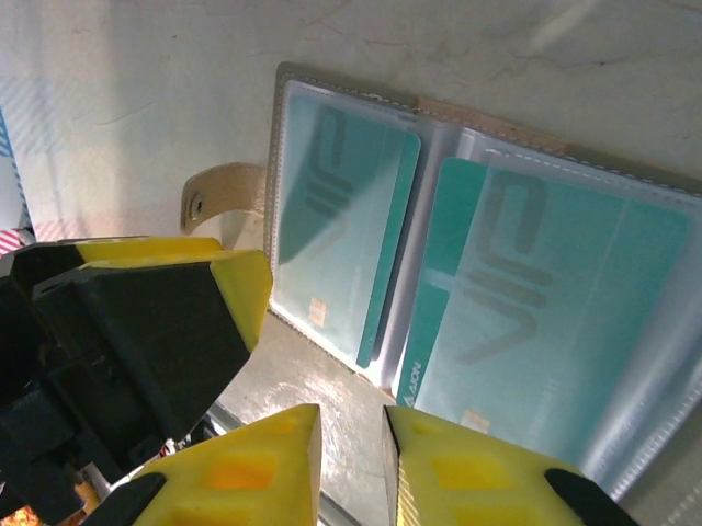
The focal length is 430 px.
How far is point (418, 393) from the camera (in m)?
0.146
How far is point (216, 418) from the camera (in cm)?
28.1
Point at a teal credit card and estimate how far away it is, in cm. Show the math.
Position in the image: (544, 273)
Edges: (419, 285), (639, 340)
Apparent size = √((639 − 419)² + (340 − 285)²) = 227 px
Actual size ≈ 5.7 cm
Distance from the camera = focal length × actual size ÷ apparent size = 430 × 5.7 ÷ 227 = 10.8 cm
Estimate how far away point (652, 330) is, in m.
0.092
